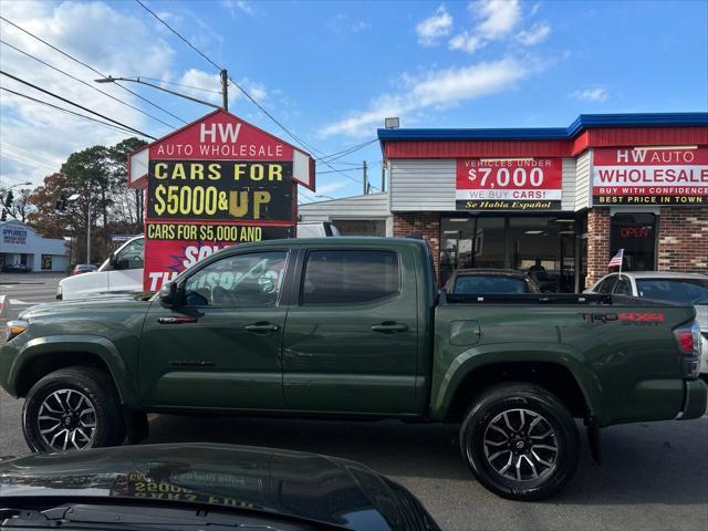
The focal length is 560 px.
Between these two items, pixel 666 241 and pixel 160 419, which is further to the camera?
pixel 666 241

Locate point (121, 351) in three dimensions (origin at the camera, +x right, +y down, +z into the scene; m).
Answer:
(-1.87, 0.69, 4.46)

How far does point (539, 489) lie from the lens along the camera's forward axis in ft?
13.0

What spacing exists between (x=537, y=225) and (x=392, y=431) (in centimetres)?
1085

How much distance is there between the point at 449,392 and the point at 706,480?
2267mm

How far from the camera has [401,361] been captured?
416cm

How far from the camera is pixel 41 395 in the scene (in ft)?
14.8

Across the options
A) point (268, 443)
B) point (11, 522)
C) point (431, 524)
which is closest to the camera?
point (11, 522)

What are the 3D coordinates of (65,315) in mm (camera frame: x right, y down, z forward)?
(-2379, 416, 4602)

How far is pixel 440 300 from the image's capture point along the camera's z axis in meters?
4.61

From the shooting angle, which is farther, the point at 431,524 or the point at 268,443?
the point at 268,443

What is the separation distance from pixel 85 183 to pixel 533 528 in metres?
66.8

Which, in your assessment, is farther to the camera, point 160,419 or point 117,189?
point 117,189

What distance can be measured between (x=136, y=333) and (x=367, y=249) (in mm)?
1976

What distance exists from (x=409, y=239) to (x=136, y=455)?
2.80m

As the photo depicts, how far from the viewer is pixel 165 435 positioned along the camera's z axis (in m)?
5.33

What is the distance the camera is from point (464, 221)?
1491cm

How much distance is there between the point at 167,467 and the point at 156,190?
6938 millimetres

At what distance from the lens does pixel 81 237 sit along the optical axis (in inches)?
2488

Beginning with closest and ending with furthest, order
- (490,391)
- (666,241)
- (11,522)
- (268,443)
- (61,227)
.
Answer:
(11,522) < (490,391) < (268,443) < (666,241) < (61,227)

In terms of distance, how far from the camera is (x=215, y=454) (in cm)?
247

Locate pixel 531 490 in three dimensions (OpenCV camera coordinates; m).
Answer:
(1.26, 1.60, 3.97)

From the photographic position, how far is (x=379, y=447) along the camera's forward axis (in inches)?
200
